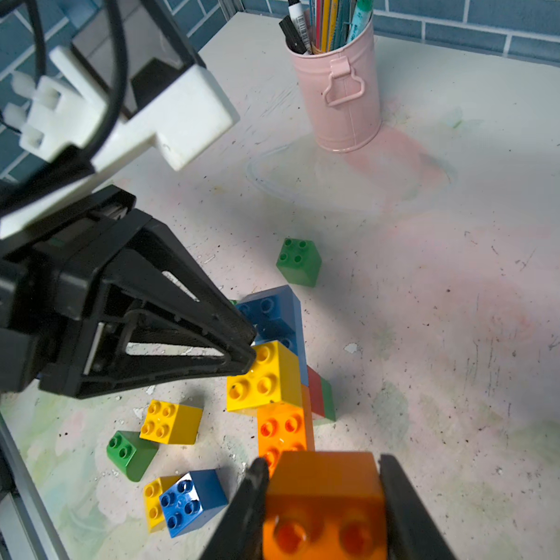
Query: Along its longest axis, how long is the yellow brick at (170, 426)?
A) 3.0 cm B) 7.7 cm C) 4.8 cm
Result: C) 4.8 cm
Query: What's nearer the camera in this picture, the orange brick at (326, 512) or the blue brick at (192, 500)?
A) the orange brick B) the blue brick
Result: A) the orange brick
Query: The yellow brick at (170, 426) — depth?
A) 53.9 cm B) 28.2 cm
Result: B) 28.2 cm
